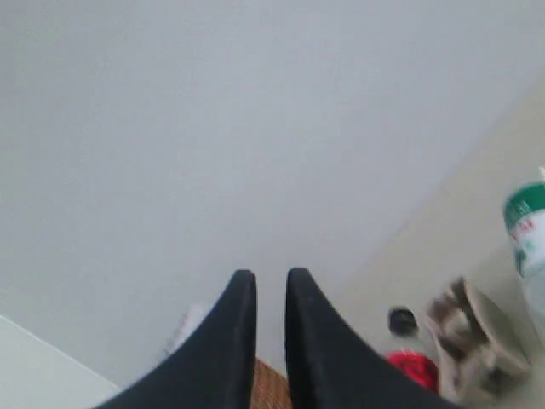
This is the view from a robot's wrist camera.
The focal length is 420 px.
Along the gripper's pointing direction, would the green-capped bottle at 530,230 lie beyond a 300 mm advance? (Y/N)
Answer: N.
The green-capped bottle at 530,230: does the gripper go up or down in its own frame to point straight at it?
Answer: down
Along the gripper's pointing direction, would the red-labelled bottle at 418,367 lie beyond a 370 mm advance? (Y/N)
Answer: N.
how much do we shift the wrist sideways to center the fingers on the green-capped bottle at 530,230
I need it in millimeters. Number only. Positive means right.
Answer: 210
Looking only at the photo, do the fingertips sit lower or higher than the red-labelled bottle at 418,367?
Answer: Higher.
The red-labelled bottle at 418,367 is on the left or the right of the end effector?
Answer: right
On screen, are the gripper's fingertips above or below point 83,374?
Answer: Above.
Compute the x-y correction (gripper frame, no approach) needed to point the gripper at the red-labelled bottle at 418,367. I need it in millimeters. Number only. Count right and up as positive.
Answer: [145, -233]
